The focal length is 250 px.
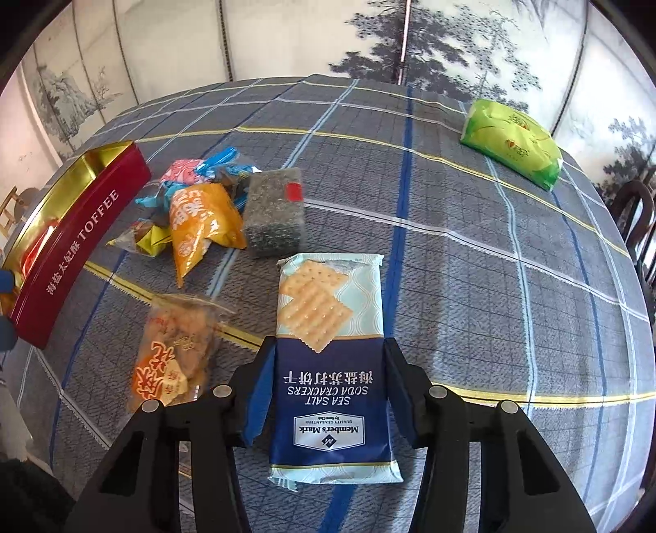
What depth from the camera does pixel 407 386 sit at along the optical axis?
0.083 m

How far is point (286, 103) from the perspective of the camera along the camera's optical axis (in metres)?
0.299

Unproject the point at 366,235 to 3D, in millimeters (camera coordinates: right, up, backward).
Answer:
(25, 28, -165)

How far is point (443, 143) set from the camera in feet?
0.797

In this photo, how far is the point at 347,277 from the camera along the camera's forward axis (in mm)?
130

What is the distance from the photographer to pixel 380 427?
9.1 cm

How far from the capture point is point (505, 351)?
0.122 metres

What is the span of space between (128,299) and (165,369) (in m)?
0.081

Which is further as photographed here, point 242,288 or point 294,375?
point 242,288

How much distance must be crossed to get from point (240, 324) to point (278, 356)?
0.125 feet

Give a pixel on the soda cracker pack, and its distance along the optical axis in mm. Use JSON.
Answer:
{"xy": [330, 352], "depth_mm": 109}

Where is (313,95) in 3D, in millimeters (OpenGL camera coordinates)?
(-24, 284, -318)

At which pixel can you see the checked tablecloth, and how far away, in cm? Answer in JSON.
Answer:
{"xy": [512, 287], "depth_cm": 14.5}

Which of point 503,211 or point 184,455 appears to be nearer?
point 184,455

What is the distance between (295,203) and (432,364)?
0.119 meters

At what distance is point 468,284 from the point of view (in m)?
0.146

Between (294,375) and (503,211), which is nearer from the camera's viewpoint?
(294,375)

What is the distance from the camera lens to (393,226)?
6.70 inches

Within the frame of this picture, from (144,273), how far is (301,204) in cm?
12.7
